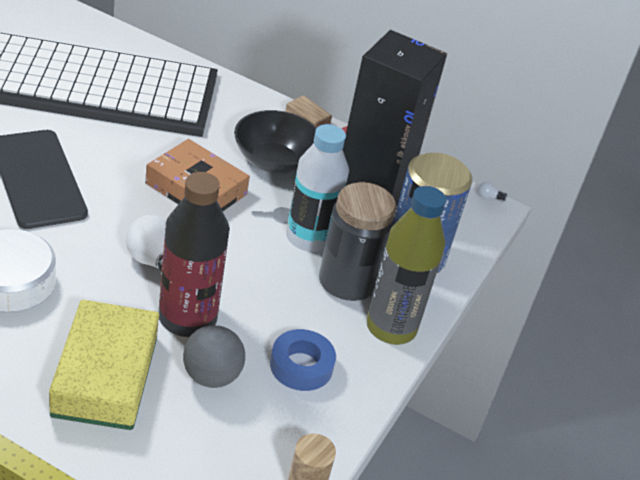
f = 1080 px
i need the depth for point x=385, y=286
102.3 cm.

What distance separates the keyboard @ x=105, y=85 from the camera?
127.6 cm.

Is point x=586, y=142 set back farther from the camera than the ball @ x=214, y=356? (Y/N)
Y.

